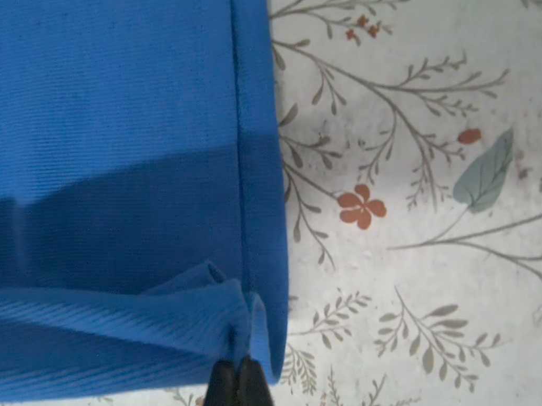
Prompt: Depth of the surface at (8,84) from the viewer? Use a full sentence.
Response: The depth of the surface at (8,84) is 0.144 m.

Prompt: Depth estimate for the surface at (532,12), please. Use a full sentence.
Response: The camera sees the surface at (532,12) at a depth of 0.137 m.

Prompt: Could you estimate how far the surface at (479,60) is from the camera? Use a full sentence.
Response: The surface at (479,60) sits 0.141 m from the camera.

Prompt: What depth does the camera see the surface at (248,81) at? Use a full sentence.
Response: The distance from the camera to the surface at (248,81) is 0.144 m.

Prompt: Estimate the distance from the camera to the surface at (530,59). Use a full sentence.
Response: The distance between the lens and the surface at (530,59) is 0.140 m.

Prompt: camera to the surface at (269,99) distance pls
Use a full sentence.
Response: Along the camera's viewing axis, the surface at (269,99) is 0.145 m out.

Prompt: I want to know how far the surface at (252,97) is from the camera. Use a full sentence.
Response: Relative to the camera, the surface at (252,97) sits at a depth of 0.145 m.

